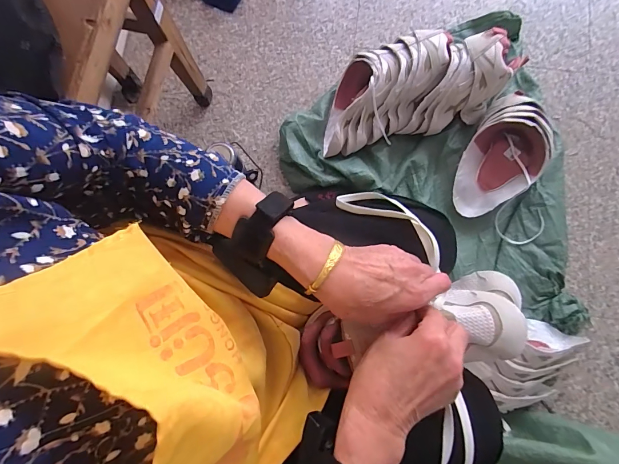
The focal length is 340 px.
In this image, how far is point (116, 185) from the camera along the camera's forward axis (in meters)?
0.288

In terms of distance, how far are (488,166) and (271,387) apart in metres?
0.715

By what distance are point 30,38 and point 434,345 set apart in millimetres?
517

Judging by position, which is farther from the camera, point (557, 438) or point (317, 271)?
point (557, 438)

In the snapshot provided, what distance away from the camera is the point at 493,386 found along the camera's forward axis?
2.103ft

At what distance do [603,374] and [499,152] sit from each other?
1.834 feet

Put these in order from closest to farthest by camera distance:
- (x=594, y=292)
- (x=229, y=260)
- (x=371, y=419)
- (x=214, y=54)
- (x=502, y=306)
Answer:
(x=371, y=419) → (x=229, y=260) → (x=502, y=306) → (x=594, y=292) → (x=214, y=54)

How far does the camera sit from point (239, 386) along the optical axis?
0.264 m

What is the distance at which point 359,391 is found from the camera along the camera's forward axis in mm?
284

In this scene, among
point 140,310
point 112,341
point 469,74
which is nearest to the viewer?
point 112,341

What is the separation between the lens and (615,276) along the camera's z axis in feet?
2.665

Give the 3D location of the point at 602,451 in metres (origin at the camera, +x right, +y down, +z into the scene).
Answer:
(0.482, 0.361, 0.555)

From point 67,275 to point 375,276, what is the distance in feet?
0.754

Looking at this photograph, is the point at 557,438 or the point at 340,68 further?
the point at 340,68

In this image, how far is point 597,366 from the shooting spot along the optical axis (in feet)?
2.541

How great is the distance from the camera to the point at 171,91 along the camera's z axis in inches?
35.40

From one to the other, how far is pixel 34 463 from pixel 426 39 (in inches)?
34.75

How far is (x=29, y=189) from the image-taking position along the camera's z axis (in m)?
0.219

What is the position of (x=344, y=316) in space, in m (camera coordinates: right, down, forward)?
(0.032, 0.077, 0.304)

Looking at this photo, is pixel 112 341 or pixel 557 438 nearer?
pixel 112 341

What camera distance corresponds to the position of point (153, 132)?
29.2 centimetres

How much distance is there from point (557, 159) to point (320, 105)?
578 millimetres

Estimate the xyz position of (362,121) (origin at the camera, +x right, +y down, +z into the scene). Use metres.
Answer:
(0.122, -0.253, 0.773)
